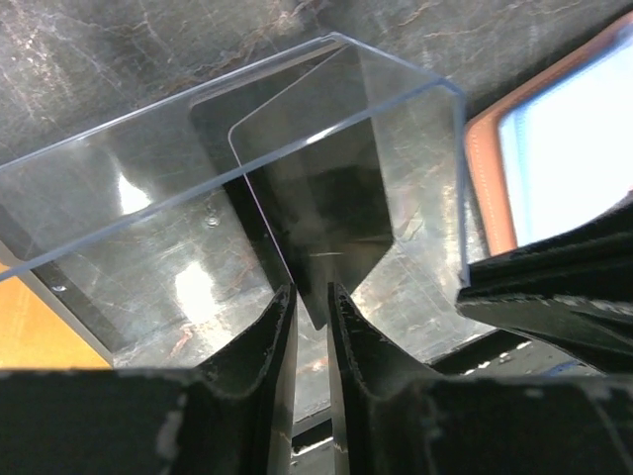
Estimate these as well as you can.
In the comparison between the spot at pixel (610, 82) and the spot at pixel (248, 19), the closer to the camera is the spot at pixel (248, 19).
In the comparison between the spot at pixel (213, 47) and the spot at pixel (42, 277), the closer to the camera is the spot at pixel (213, 47).
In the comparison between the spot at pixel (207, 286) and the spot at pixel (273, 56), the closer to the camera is the spot at pixel (273, 56).
